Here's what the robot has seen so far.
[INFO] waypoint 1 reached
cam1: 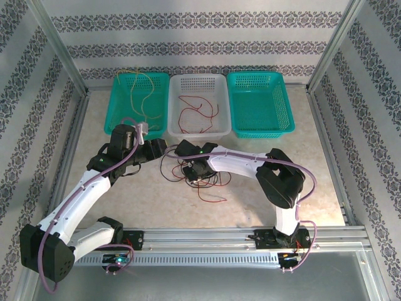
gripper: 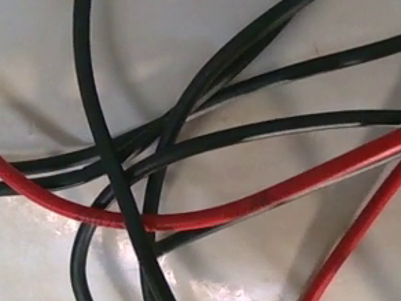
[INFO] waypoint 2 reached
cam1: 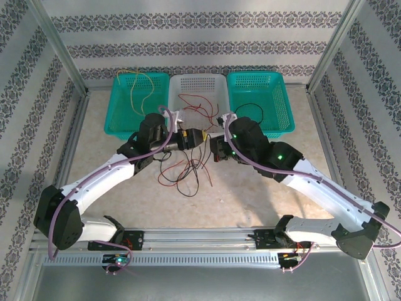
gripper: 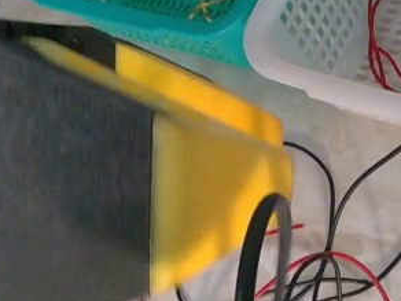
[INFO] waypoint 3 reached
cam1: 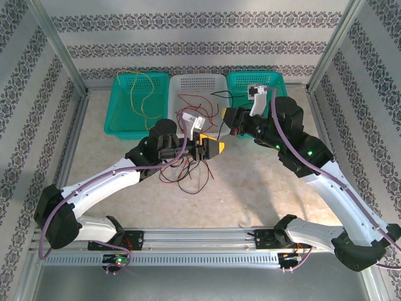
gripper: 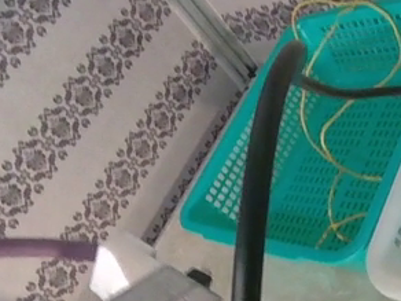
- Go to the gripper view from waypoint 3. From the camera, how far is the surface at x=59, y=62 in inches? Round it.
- About 32 inches
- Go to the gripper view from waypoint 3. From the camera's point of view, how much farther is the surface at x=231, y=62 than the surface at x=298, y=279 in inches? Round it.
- About 15 inches
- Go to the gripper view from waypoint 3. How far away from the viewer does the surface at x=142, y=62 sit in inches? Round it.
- About 35 inches
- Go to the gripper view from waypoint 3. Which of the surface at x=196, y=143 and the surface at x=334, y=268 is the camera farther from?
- The surface at x=196, y=143
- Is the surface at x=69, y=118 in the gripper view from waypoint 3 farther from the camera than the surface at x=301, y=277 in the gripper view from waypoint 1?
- Yes
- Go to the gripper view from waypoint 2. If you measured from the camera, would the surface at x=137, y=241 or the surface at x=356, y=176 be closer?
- The surface at x=137, y=241
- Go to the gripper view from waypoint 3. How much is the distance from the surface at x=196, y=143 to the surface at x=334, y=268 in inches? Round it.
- About 17 inches
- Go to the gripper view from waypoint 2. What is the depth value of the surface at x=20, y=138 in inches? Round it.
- About 4 inches
